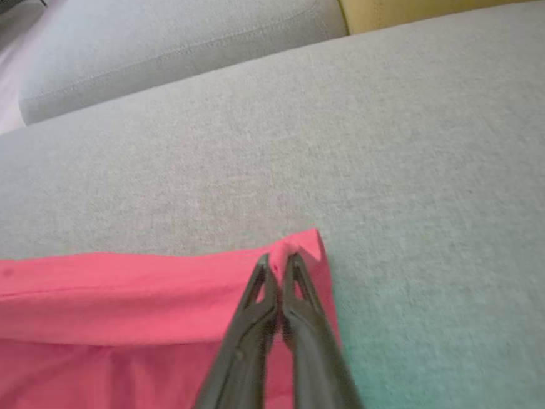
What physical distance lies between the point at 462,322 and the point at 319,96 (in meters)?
0.188

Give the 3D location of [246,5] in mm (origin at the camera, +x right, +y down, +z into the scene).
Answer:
(-37, -280, 462)

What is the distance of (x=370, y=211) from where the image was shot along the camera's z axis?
180mm

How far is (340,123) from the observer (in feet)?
0.745

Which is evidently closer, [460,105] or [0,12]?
[460,105]

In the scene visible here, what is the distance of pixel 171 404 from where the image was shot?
0.456 ft

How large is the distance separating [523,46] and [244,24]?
13.24 inches

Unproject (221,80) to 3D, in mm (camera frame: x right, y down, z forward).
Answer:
(-49, -118, 309)

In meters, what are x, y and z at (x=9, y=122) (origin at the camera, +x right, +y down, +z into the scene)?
(-1.028, -0.321, 1.220)

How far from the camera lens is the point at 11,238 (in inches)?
9.40

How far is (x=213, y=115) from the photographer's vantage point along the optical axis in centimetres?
26.8

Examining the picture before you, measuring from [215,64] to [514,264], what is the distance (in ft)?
1.450

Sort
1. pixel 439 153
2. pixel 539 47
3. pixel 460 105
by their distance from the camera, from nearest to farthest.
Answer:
pixel 439 153, pixel 460 105, pixel 539 47

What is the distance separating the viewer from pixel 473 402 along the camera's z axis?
0.121m

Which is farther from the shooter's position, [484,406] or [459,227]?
[459,227]

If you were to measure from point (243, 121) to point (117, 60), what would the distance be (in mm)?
338

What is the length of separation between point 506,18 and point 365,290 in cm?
29.0

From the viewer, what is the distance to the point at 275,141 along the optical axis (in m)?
0.230

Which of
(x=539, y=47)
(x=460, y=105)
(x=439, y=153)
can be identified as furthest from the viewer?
(x=539, y=47)

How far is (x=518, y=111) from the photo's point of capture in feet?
0.661

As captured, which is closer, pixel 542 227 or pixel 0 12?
pixel 542 227

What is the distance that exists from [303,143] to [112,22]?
0.467 meters

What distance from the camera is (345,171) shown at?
20.0cm
